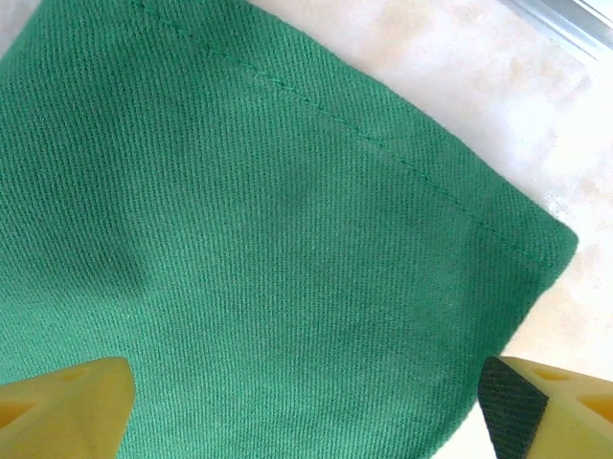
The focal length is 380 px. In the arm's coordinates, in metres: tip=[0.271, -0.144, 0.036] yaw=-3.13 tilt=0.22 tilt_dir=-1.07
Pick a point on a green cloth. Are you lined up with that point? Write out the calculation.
Green cloth: pixel (235, 217)
Spot straight below the gripper: (316, 327)
Offset right in the image ≈ -0.025 m
Offset up in the image ≈ 0.034 m
Image right, in the arm's axes = (cos(yaw), sin(yaw)) = (cos(-3.13), sin(-3.13)) = (-1.000, -0.012)
Image up, in the arm's axes = (-sin(yaw), cos(yaw)) = (0.012, -1.000)
Move = offset right × image right + offset up × image up = -0.025 × (-1.000, -0.012) + 0.034 × (0.012, -1.000) = (0.025, -0.034) m
New position = tip + move = (0.271, -0.144) + (0.025, -0.034) = (0.296, -0.178) m
Distance to move = √(0.025² + (-0.034)²) = 0.042 m
Lined up (within 0.02 m)? 0.042 ≥ 0.02, so no
